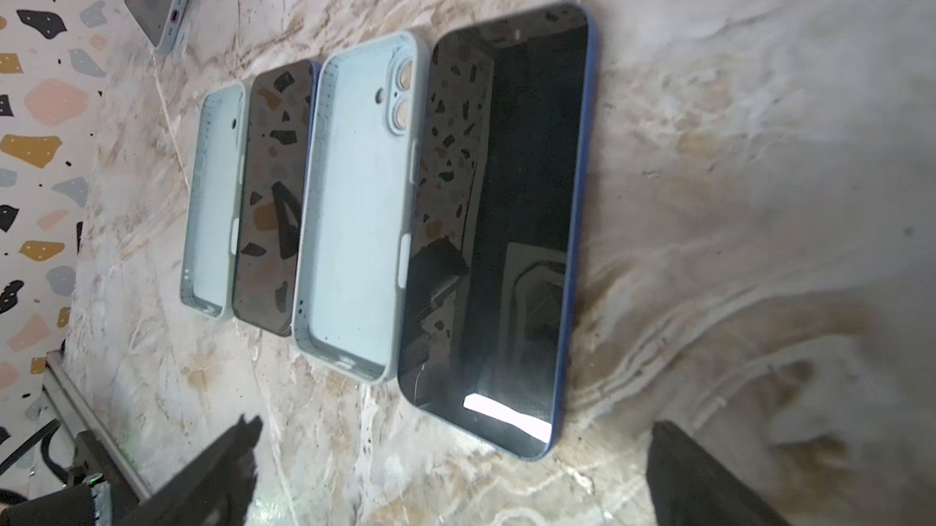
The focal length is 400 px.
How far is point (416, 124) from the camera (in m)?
0.18
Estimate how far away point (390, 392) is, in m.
0.18
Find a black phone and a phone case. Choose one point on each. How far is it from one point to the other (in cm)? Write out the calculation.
Black phone: pixel (282, 91), depth: about 24.2 cm
Phone case: pixel (362, 156), depth: about 20.5 cm
Offset across the image: about 7.0 cm
Depth offset = 24.2 - 20.5 = 3.7 cm
Straight-line distance = sqrt(offset across the image^2 + depth offset^2) = sqrt(7.0^2 + 3.7^2) = 7.9 cm
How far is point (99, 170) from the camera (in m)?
0.49
